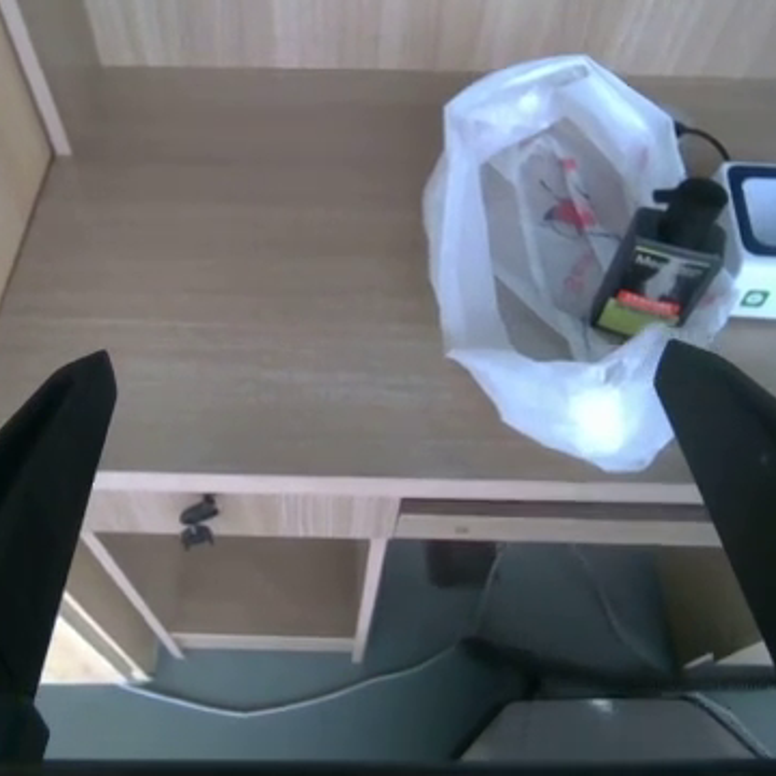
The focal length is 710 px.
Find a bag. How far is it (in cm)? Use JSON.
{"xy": [563, 151], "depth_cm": 61.3}
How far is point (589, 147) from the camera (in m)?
0.582
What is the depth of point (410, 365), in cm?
51.7
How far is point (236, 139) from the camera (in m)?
0.656
